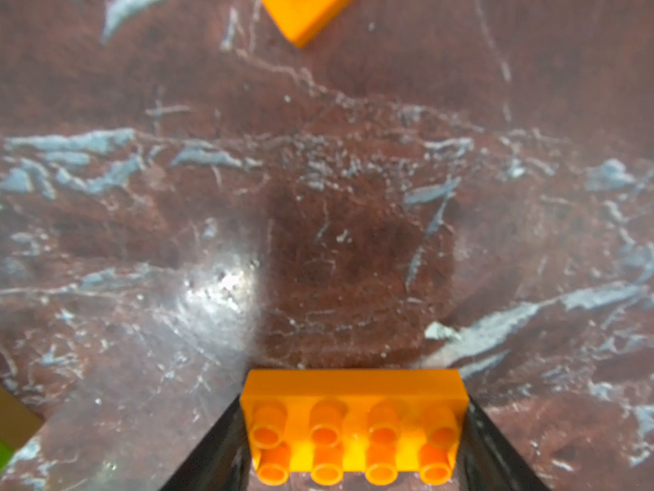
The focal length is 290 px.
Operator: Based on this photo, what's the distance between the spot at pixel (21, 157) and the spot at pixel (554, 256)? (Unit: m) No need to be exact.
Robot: Around 0.13 meters.
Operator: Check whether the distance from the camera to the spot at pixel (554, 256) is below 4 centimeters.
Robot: Nope
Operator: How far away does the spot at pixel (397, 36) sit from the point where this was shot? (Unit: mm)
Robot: Looks like 56 millimeters.
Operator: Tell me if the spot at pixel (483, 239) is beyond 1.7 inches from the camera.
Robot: Yep
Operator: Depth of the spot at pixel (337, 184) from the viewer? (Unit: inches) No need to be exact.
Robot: It's about 3 inches away.
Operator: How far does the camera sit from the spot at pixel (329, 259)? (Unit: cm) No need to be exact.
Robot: Estimated at 8 centimeters.
